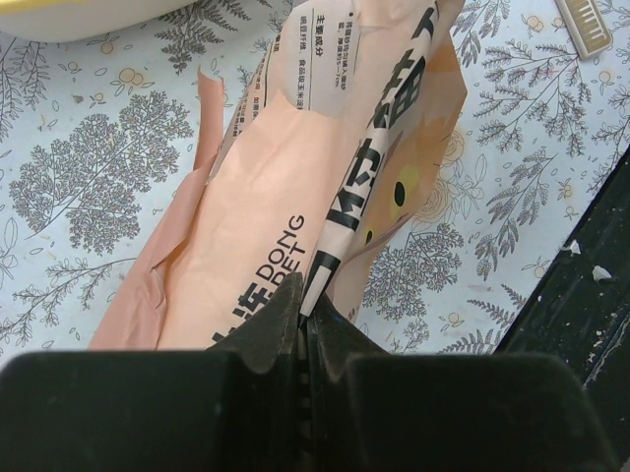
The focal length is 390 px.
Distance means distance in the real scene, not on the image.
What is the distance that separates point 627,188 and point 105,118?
0.39 m

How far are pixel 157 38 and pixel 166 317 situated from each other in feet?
0.71

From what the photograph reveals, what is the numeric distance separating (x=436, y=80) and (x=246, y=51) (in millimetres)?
156

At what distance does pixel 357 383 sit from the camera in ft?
0.11

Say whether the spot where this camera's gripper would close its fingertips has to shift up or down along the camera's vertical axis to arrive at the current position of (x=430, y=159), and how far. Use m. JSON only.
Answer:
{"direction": "up", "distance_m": 0.056}

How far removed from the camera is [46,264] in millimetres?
256

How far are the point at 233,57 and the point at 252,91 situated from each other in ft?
0.29

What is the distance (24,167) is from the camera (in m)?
0.26

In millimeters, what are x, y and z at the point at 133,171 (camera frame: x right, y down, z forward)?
(-119, -47, 264)

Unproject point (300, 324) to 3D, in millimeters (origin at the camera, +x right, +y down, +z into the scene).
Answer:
(-2, 22, 99)

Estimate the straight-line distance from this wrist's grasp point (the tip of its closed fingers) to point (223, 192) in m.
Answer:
0.06

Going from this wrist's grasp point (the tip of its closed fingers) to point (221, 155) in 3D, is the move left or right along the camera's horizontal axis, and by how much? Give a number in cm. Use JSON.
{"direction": "left", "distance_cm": 3.8}

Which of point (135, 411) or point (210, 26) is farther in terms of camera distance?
point (210, 26)

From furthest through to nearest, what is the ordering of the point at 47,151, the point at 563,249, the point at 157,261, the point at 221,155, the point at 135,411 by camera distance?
the point at 563,249 → the point at 47,151 → the point at 221,155 → the point at 157,261 → the point at 135,411

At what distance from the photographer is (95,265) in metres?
0.26

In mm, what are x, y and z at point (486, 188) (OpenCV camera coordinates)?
(131, -37, 281)

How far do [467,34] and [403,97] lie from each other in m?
0.23

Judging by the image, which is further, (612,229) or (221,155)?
(612,229)

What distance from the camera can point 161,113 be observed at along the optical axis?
268 mm

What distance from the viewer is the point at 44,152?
0.26m

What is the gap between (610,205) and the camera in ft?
0.95

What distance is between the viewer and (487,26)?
288mm

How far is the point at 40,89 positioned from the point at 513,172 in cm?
34.1

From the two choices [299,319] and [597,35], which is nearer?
[299,319]

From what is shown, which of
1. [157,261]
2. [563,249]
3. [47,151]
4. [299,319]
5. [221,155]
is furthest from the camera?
[563,249]

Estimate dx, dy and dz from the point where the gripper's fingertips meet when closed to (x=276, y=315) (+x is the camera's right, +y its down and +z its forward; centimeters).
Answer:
(-0.7, 0.2, -4.7)

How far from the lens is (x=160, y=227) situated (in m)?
0.16
